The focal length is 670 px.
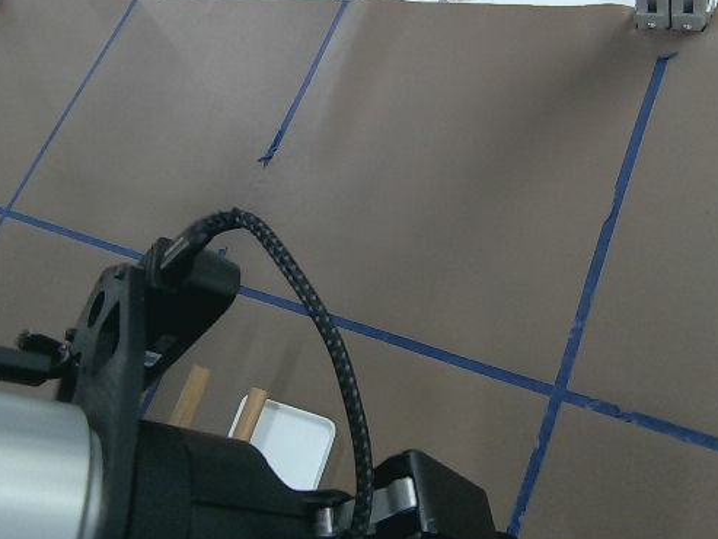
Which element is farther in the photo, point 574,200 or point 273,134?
point 273,134

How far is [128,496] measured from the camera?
0.209m

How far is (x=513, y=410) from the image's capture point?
56.9 centimetres

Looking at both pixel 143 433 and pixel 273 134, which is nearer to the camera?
pixel 143 433

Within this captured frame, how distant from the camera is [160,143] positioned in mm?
894

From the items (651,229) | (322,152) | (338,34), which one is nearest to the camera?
(651,229)

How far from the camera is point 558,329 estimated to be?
1.903 ft

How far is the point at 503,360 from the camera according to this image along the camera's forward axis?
58.9 cm

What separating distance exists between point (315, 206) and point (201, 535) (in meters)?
0.545

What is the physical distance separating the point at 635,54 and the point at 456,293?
29.8 cm

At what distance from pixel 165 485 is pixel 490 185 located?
50.6 cm

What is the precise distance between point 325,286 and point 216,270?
1.402ft

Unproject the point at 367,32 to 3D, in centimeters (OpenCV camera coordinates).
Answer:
(1.1, -29.2, 82.0)

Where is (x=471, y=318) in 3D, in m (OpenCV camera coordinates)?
(0.103, 0.045, 0.618)

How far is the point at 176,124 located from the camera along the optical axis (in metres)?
0.897

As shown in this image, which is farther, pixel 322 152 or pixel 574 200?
pixel 322 152

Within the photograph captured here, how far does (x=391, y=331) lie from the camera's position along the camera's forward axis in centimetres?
64.5

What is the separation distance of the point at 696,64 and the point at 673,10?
0.055m

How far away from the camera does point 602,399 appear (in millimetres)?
543

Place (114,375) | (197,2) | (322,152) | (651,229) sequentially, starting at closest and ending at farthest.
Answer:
(114,375) < (651,229) < (322,152) < (197,2)

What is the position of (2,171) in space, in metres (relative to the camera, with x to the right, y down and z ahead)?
(-0.539, -0.149, 1.018)

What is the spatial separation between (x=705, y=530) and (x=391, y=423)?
0.257 meters

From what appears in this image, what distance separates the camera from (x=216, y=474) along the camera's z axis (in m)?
0.240
